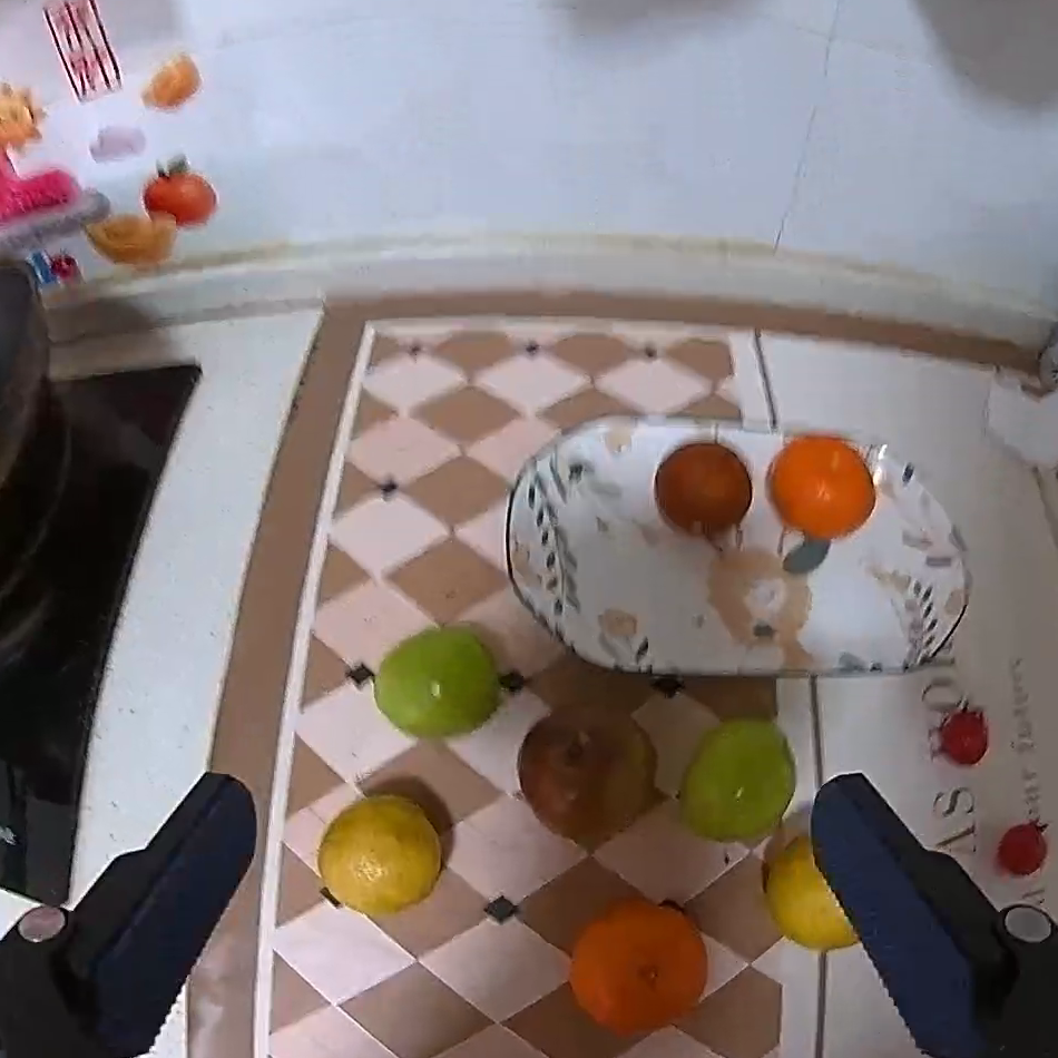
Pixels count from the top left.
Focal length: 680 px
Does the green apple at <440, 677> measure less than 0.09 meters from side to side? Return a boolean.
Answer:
true
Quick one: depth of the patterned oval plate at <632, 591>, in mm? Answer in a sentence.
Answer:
The patterned oval plate at <632, 591> lies at roughly 381 millimeters from the camera.
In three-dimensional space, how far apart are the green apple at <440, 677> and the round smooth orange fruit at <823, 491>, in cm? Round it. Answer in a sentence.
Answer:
The round smooth orange fruit at <823, 491> lies at a distance from the green apple at <440, 677> of about 23 centimeters.
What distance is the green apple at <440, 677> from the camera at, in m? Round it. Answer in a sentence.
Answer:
In this image, the depth of the green apple at <440, 677> is roughly 0.32 meters.
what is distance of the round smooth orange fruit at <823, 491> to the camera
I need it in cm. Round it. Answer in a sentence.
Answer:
From where the picture was taken, the round smooth orange fruit at <823, 491> is about 36 centimeters away.
